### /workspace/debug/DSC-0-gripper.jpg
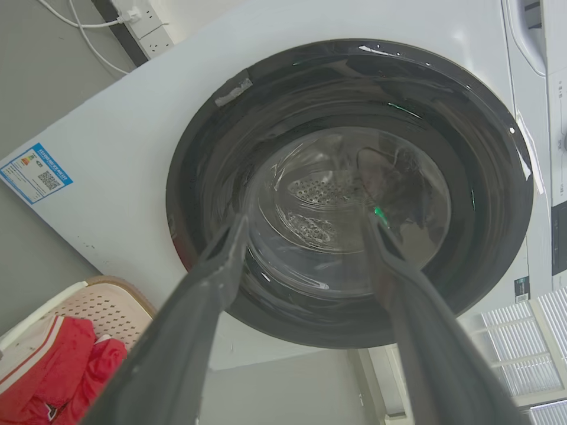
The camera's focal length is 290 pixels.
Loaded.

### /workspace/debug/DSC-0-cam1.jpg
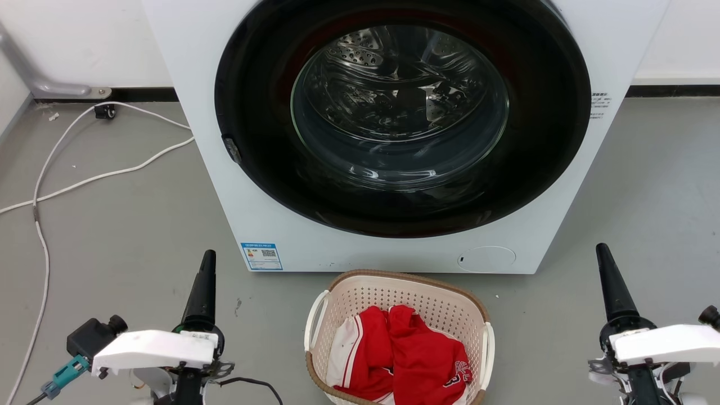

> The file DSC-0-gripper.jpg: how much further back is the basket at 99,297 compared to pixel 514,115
About 14.6 centimetres.
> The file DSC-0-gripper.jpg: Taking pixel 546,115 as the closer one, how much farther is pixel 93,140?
About 9.9 centimetres.
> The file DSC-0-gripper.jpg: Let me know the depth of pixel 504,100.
About 32.5 centimetres.
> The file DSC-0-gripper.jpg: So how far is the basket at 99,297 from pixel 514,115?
About 65.2 centimetres.
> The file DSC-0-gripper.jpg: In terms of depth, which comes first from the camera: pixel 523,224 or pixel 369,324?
Pixel 523,224.
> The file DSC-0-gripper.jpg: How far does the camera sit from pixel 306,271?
About 52.6 centimetres.
